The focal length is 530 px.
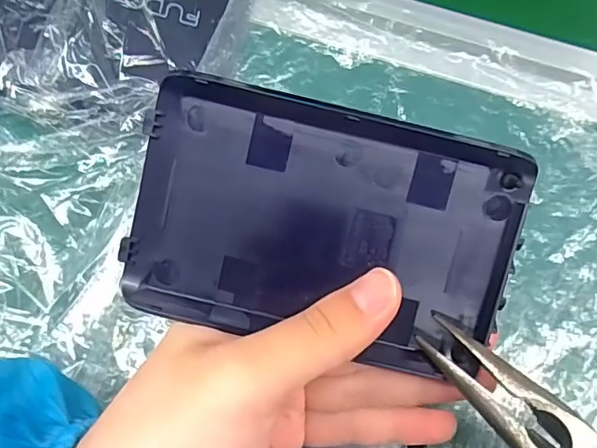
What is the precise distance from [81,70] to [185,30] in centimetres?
5.4

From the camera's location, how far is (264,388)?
0.137 m

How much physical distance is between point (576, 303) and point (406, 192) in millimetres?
132

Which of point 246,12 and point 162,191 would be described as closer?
point 162,191

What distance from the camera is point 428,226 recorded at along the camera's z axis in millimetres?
160

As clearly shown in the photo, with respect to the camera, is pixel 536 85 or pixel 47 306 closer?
pixel 47 306

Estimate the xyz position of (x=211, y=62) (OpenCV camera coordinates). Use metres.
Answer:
(-0.041, -0.076, 0.249)

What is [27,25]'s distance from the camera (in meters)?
0.238

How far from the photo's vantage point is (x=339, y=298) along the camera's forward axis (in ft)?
0.510

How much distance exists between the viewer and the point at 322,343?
147 mm

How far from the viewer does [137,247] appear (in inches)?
6.28

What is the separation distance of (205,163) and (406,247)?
6.5 centimetres

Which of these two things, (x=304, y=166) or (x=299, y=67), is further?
(x=299, y=67)

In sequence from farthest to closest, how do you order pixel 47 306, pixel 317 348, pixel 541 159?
pixel 541 159 > pixel 47 306 > pixel 317 348

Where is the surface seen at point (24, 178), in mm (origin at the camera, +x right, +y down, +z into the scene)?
(-113, -19, 218)

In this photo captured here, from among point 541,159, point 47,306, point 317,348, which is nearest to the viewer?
point 317,348

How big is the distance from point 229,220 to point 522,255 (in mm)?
151

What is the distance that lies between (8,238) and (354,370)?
0.170m

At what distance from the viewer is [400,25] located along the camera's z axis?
0.275m

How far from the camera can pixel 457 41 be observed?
275 millimetres

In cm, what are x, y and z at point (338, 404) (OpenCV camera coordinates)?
(1.3, 5.9, 17.6)

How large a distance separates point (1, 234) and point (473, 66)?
0.793 ft

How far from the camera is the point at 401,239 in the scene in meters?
0.160
